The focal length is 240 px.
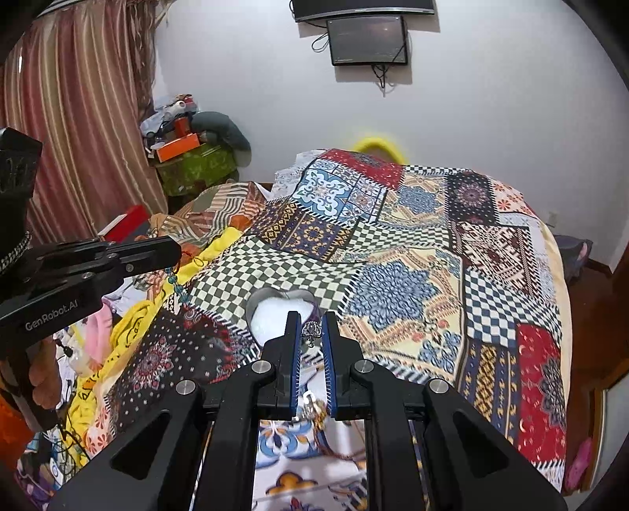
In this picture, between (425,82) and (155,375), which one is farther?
(425,82)

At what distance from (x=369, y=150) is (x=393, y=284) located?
1.15 m

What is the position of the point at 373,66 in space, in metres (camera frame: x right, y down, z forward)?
(0.343, -0.999, 0.921)

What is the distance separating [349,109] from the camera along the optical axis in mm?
1156

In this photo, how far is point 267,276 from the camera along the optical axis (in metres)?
0.41

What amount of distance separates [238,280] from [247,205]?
0.68 meters

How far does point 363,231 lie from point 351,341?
45.0cm

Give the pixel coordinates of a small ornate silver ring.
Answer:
(311,331)

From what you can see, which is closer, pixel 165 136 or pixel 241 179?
pixel 165 136

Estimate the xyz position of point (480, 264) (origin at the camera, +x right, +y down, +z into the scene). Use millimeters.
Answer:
(315, 7, 359)

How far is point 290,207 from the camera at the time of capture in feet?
1.74

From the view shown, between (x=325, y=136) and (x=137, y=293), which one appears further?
(x=325, y=136)

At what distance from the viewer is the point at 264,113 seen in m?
1.37

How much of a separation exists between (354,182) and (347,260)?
0.872ft

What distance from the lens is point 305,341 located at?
306mm

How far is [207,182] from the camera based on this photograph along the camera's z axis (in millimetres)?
1482

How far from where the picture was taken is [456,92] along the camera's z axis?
82.4 cm

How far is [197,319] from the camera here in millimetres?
362

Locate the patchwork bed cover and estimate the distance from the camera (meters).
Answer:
(393,275), 0.359 meters
